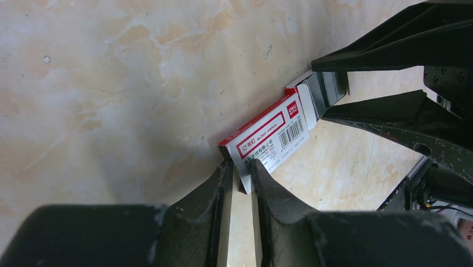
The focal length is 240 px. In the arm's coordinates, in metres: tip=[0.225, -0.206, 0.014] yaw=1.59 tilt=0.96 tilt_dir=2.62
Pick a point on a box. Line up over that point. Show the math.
Box: pixel (266, 140)
Going straight down, the gripper lands at: (240, 164)
Error right in the picture ≈ 0.018 m
Error up in the picture ≈ 0.014 m
Picture right, in the arm's axes = (cos(yaw), sin(yaw)) = (cos(1.59), sin(1.59)) = (-0.019, 1.000)
Picture up, in the arm's axes = (-sin(yaw), cos(yaw)) = (-1.000, -0.019)
Move = error right * picture right + error up * picture up = 0.018 * (-0.019, 1.000) + 0.014 * (-1.000, -0.019) = (-0.014, 0.018) m
Target = tip + move = (0.225, -0.206) + (-0.014, 0.018) = (0.211, -0.188) m
Distance to move = sqrt((-0.014)^2 + 0.018^2) = 0.023 m
Lined up before the move (within 0.02 m)? 0.023 >= 0.02, so no
